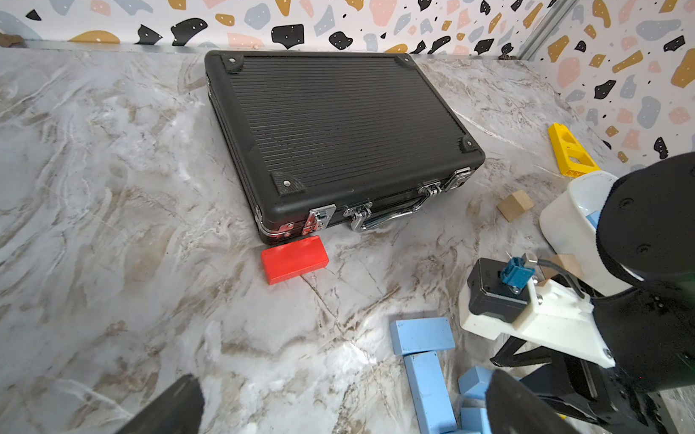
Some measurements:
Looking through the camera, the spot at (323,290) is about 11.1 inches away.
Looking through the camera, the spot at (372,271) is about 12.2 inches away.
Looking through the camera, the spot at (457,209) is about 15.8 inches away.
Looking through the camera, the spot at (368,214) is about 11.7 inches away.
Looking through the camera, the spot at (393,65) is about 16.2 inches away.
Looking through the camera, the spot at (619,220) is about 6.0 inches away.
